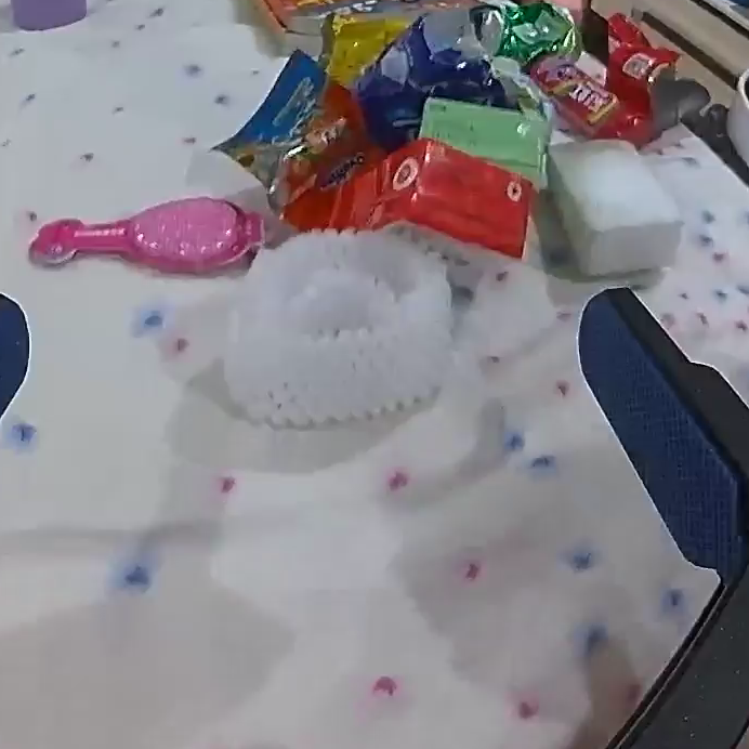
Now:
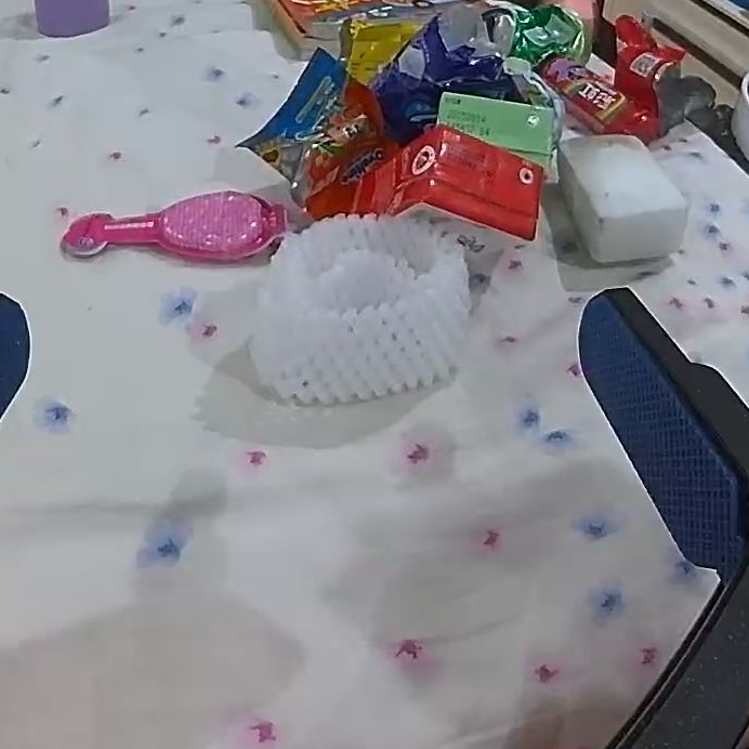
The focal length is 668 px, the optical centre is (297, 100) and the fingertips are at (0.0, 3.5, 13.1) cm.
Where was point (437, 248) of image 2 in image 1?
[419, 266]
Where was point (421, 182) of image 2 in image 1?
[403, 197]
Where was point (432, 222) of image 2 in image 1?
[414, 238]
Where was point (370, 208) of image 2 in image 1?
[349, 221]
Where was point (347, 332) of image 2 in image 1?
[323, 352]
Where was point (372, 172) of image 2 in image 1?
[353, 180]
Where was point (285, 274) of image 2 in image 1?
[259, 289]
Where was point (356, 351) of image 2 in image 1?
[333, 372]
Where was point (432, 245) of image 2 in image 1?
[413, 263]
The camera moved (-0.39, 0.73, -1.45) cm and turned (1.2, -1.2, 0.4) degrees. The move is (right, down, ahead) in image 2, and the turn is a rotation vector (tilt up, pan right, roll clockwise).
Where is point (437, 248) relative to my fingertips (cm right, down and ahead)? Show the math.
In image 1: (419, 266)
Lens distortion: small
With the camera's turn undone = (419, 266) rotated by (-1.2, 1.2, -0.4) degrees = (435, 281)
Disparity in y = 281 - 248 = 33 px
Pixels from centre = 281 - 100 = 181 px
Depth = (focal length * move down - pixels from centre * move ahead) / disparity = (668 * 0.73 - 181 * (-1.45)) / 33 = (487.64 - (-262.45)) / 33 = 750.09 / 33 = 22.7 cm
Right of the camera: about 4.9 cm
Down from the camera: about 5.2 cm
From the fingertips = (right, down, depth) - fingertips = (4.9, 5.2, 22.7) - (0.0, 3.5, 13.1) = (4.9, 1.7, 9.6) cm
Between the fingers? no
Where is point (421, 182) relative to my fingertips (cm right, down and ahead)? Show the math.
In image 1: (403, 197)
Lens distortion: small
With the camera's turn undone = (403, 197) rotated by (-1.2, 1.2, -0.4) degrees = (418, 211)
Disparity in y = 211 - 182 = 29 px
Pixels from centre = 211 - 100 = 111 px
Depth = (focal length * move down - pixels from centre * move ahead) / disparity = (668 * 0.73 - 111 * (-1.45)) / 29 = (487.64 - (-160.95)) / 29 = 648.59 / 29 = 22.4 cm
Right of the camera = (x - centre x) * depth / focal length = (421 - 297) * 22.4 / 668 = 4.2 cm
Down from the camera = (y - centre y) * depth / focal length = (182 - 100) * 22.4 / 668 = 2.7 cm
From the fingertips = (right, down, depth) - fingertips = (4.2, 2.7, 22.4) - (0.0, 3.5, 13.1) = (4.2, -0.8, 9.3) cm
Between the fingers? no
